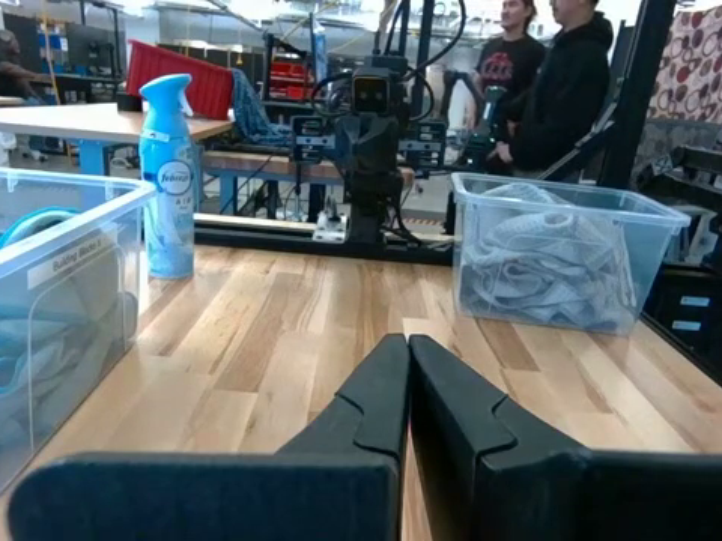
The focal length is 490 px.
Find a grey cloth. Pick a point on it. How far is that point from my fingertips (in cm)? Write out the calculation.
Where the fingertips would meet: at (412, 359), depth ≈ 11.0 cm
Grey cloth: at (546, 272), depth ≈ 57.4 cm
Ahead = object depth - fingertip depth = 57.4 - 11.0 = 46.4 cm
Right of the fingertips ≈ 20.1 cm
Down from the fingertips ≈ -2.1 cm
Total distance = √(ahead² + right² + down²) = √(46.4² + 20.1² + (-2.1)²) = 50.6 cm
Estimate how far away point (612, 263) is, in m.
0.55
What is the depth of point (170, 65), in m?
2.03
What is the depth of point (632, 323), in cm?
58.3
